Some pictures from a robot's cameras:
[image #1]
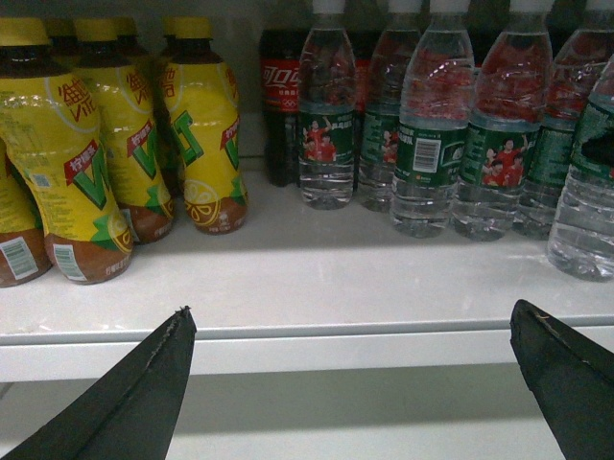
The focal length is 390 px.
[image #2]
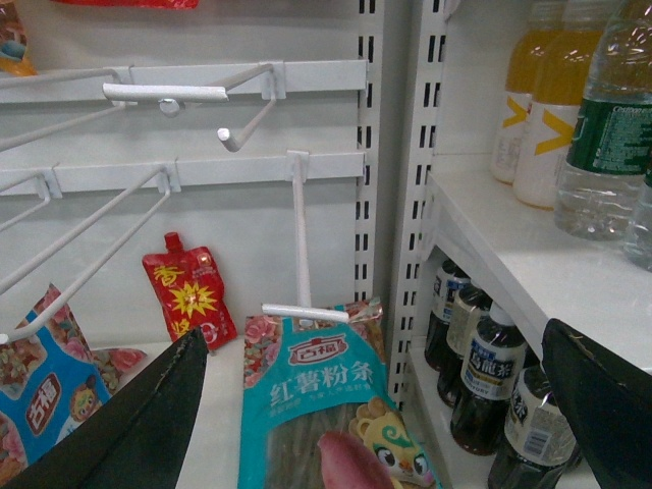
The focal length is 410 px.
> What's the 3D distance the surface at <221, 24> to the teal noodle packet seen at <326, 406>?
About 40.9 centimeters.
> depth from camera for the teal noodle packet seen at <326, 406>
About 43.8 centimeters.
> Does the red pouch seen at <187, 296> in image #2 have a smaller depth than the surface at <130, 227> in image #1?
No.
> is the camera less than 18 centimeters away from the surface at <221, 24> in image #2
No.
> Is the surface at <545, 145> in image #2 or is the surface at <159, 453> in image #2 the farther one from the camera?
The surface at <545, 145> in image #2.
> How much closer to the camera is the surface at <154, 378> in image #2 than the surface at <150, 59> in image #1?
31.9 centimeters.
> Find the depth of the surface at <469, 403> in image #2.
About 47.7 centimeters.
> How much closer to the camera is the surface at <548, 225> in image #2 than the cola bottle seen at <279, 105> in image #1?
7.2 centimeters.
